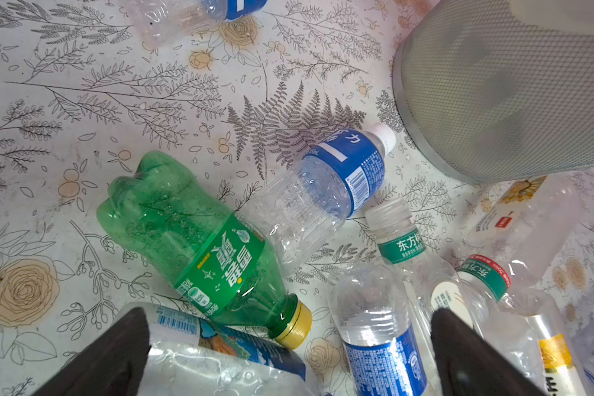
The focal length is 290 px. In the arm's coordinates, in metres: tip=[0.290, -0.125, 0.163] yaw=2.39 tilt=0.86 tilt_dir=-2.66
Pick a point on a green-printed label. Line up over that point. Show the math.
Green-printed label: at (210, 280)
Where the gripper would land: (231, 297)
Gap right in the picture ≈ -0.014 m
Gap up in the picture ≈ 0.009 m
Picture right, in the arm's axes = (cos(yaw), sin(yaw)) = (cos(2.39), sin(2.39)) = (-0.731, 0.683)
Picture up, in the arm's axes = (-sin(yaw), cos(yaw)) = (-0.683, -0.731)
Move = gap right · picture right + gap up · picture up = -0.014 · (-0.731, 0.683) + 0.009 · (-0.683, -0.731) = (0.004, -0.016) m
New position = tip + move = (0.290, -0.125) + (0.004, -0.016) = (0.294, -0.141) m
Distance to move = √(0.004² + (-0.016)²) = 0.016 m
Lined up to begin with (within 0.02 m)? 0.016 < 0.02, so yes
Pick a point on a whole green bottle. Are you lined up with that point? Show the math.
Whole green bottle: at (161, 217)
Where the gripper would land: (231, 297)
Gap right in the picture ≈ -0.047 m
Gap up in the picture ≈ 0.044 m
Picture right, in the arm's axes = (cos(yaw), sin(yaw)) = (cos(2.39), sin(2.39)) = (-0.731, 0.683)
Picture up, in the arm's axes = (-sin(yaw), cos(yaw)) = (-0.683, -0.731)
Move = gap right · picture right + gap up · picture up = -0.047 · (-0.731, 0.683) + 0.044 · (-0.683, -0.731) = (0.004, -0.064) m
New position = tip + move = (0.290, -0.125) + (0.004, -0.064) = (0.294, -0.189) m
Distance to move = √(0.004² + (-0.064)²) = 0.064 m
Lined up (within 0.02 m)? 0.064 ≥ 0.02, so no
